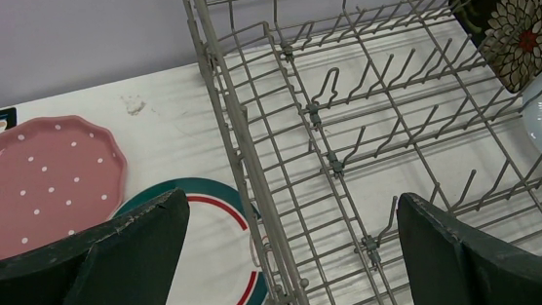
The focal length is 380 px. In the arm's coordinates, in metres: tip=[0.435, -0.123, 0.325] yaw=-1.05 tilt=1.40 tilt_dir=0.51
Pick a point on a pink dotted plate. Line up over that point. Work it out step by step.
Pink dotted plate: at (61, 163)
Going straight down, the gripper lands at: (283, 267)
Offset right in the image ≈ -0.276 m
Offset up in the image ≈ 0.163 m
Image right, in the arm's axes = (cos(yaw), sin(yaw)) = (cos(-1.05), sin(-1.05)) = (0.498, -0.867)
Image up, in the arm's axes = (-sin(yaw), cos(yaw)) = (0.867, 0.498)
Move = offset right × image right + offset up × image up = -0.276 × (0.498, -0.867) + 0.163 × (0.867, 0.498) = (0.004, 0.320) m
Goal = tip + move = (0.435, -0.123) + (0.004, 0.320) = (0.439, 0.197) m
Length of the move = √(0.004² + 0.320²) = 0.320 m
Already lined up (within 0.02 m)? 0.320 ≥ 0.02, so no
